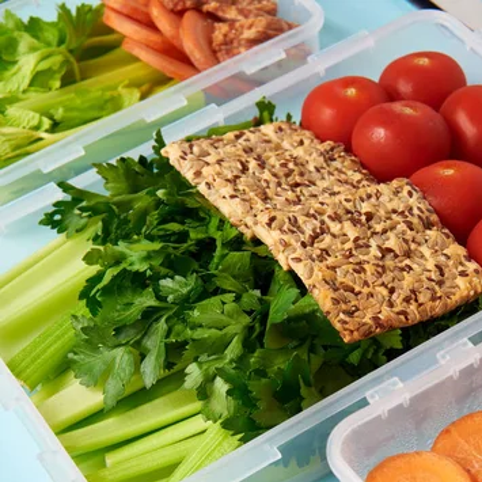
The distance from the camera to the celery stalk at (x=131, y=422) is 69.4 centimeters.
